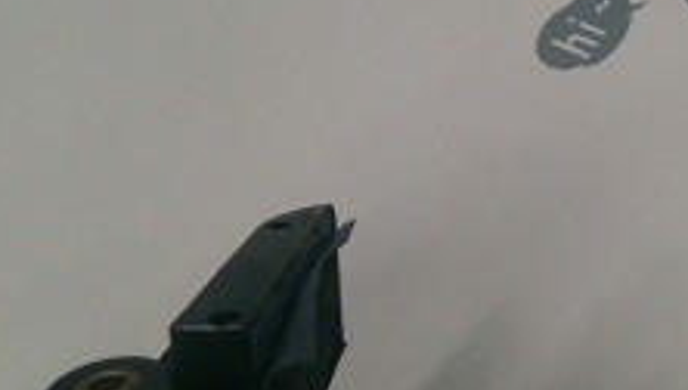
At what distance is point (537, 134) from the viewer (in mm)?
148

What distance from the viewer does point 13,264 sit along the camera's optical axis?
15.4cm

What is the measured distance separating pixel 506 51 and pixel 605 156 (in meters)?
0.04

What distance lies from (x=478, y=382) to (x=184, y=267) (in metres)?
0.07

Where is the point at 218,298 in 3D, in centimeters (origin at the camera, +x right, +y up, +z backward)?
(-1.3, -1.1, -7.6)

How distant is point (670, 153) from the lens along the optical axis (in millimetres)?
140

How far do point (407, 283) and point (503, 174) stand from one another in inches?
1.28

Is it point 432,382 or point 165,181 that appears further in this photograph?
point 165,181

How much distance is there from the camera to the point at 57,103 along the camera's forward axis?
6.91 inches

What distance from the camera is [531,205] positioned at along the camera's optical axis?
0.14 meters

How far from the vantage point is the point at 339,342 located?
0.413 feet

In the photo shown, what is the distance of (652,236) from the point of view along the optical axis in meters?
0.13

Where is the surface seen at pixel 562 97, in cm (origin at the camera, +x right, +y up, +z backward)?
(5.1, 2.3, -15.2)

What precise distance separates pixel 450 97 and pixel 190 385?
104 mm

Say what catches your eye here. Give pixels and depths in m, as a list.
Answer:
- beige tray (125,85): 0.175 m

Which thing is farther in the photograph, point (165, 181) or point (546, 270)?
point (165, 181)

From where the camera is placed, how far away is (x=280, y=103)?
164 mm

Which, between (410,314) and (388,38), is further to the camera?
(388,38)
